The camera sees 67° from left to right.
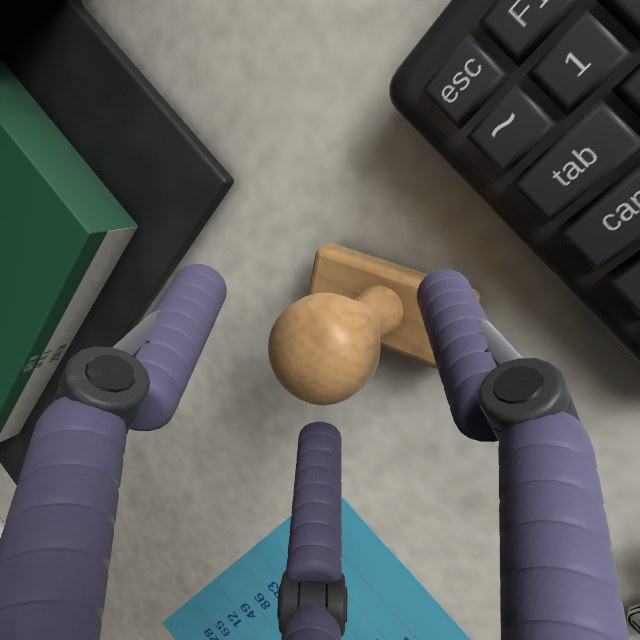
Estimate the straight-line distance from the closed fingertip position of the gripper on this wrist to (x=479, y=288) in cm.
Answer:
7.7

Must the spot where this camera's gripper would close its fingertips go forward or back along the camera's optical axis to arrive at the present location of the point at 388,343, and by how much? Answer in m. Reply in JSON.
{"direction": "forward", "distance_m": 0.049}

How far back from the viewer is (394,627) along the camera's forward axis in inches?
9.39

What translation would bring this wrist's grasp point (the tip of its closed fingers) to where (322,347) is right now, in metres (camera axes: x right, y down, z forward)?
(0.001, -0.005, -0.005)

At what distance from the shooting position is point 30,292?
24.4cm

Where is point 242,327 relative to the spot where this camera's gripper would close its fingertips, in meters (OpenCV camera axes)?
(-0.037, -0.009, 0.102)

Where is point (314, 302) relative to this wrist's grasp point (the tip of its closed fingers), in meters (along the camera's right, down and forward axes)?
(-0.001, -0.017, 0.000)

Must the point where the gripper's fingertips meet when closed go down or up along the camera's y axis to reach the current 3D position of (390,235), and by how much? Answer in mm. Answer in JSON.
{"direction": "up", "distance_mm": 45}

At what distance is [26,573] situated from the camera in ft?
0.186

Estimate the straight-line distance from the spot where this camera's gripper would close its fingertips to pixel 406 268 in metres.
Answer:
0.065

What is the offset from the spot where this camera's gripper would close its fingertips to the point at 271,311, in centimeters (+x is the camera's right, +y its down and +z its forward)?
(-2.2, -1.6, 9.1)

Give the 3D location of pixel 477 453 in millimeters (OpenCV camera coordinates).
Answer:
(63, 53, 192)

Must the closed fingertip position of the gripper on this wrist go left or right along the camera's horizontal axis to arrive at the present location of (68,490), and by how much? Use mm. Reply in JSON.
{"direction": "left", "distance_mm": 34}

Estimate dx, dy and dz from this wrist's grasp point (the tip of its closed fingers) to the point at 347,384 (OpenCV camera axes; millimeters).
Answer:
(7, 5, -2)

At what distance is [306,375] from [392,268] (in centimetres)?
6.5

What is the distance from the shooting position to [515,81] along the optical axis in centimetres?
13.5

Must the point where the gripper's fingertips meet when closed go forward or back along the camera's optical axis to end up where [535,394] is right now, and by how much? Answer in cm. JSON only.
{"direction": "back", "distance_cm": 5.3}

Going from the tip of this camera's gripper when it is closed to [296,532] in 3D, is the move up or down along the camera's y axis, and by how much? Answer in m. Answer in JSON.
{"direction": "down", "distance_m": 0.042}
